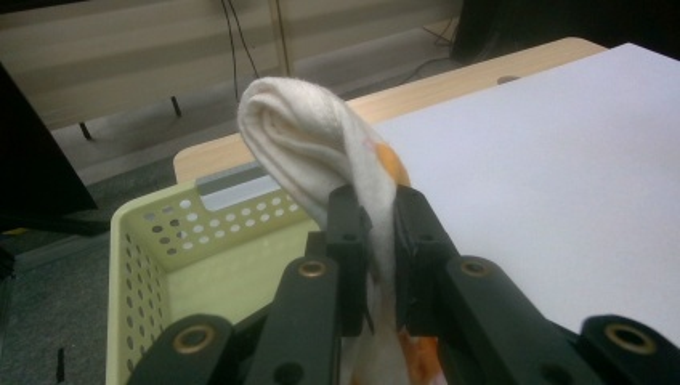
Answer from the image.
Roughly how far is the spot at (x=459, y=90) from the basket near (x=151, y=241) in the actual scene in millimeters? 495 mm
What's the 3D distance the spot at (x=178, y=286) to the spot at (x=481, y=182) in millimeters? 334 mm
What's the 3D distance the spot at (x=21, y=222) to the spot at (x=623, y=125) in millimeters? 1456 mm
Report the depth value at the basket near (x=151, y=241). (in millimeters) 301 mm
